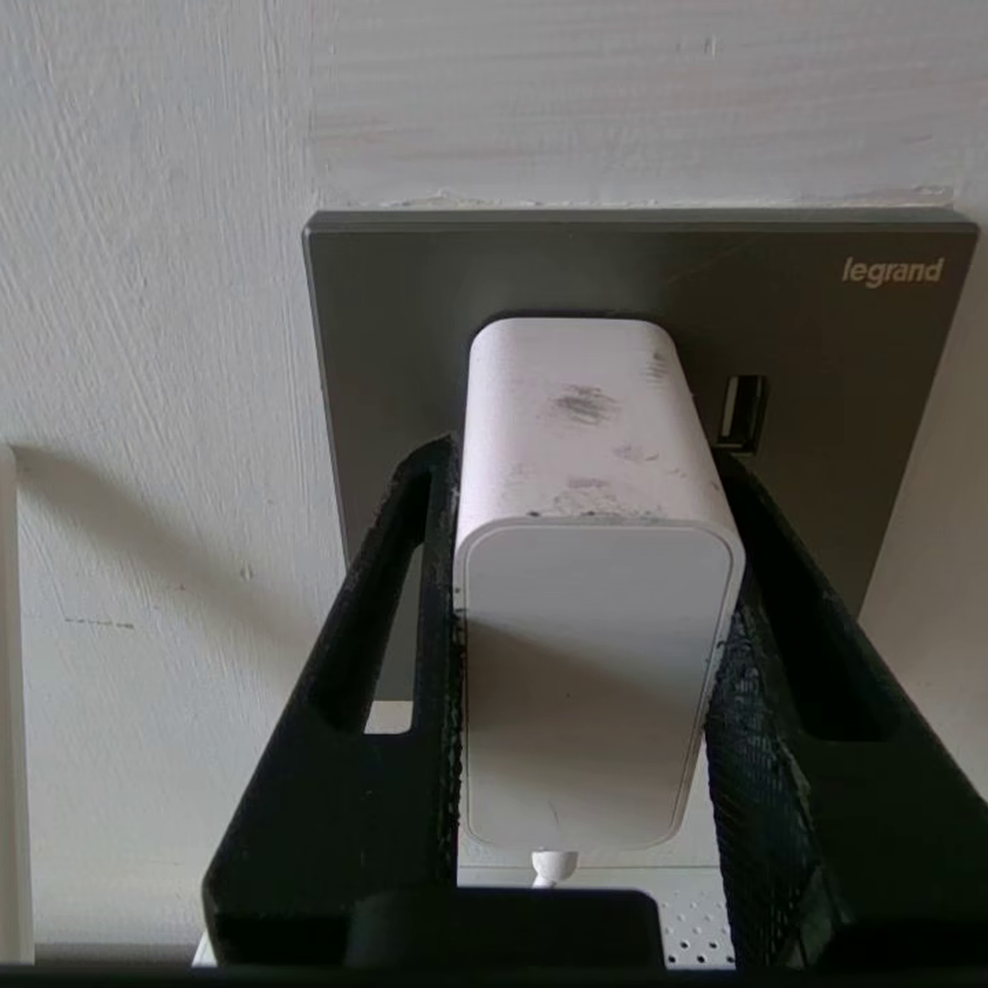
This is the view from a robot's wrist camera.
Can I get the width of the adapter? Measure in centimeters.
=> ~3.0 cm
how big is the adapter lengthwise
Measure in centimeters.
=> ~7.1 cm
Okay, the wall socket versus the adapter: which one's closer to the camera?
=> the adapter
